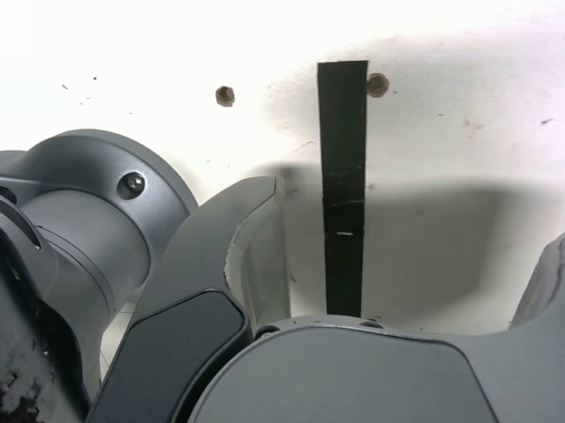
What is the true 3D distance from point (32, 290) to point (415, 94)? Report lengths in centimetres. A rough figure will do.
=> Point (32, 290) and point (415, 94) sit about 16 centimetres from each other.
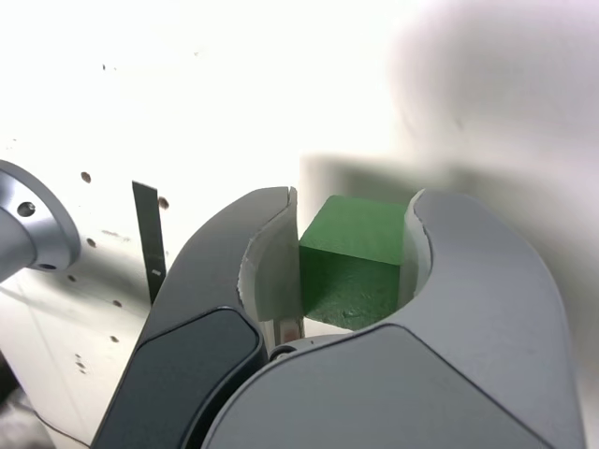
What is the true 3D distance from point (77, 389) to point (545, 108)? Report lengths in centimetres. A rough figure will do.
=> Point (77, 389) and point (545, 108) sit about 61 centimetres from each other.
